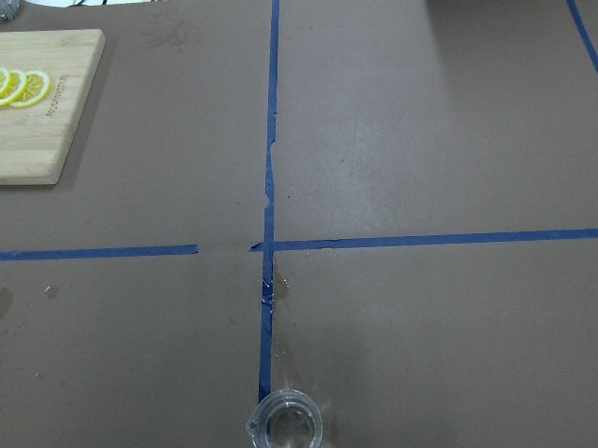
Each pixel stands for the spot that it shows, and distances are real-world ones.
The distance separating the spot at pixel 497,396 and the spot at pixel 59,416 is roughly 369 mm.
Of the two, the spot at pixel 59,416 and the spot at pixel 97,46, the farther is the spot at pixel 97,46.
From the viewpoint of this photo, the spot at pixel 180,120 is 516 mm away.
The spot at pixel 180,120 lies at a distance from the spot at pixel 18,332 of about 279 mm.
Of the spot at pixel 471,333 and the spot at pixel 237,169, nearest the camera position is the spot at pixel 471,333.
From the lens, the spot at pixel 497,396 is about 358 mm away.
Between the spot at pixel 237,169 and the spot at pixel 471,333, the distance is 288 mm.
The spot at pixel 18,332 appears at a camera distance of 402 mm.
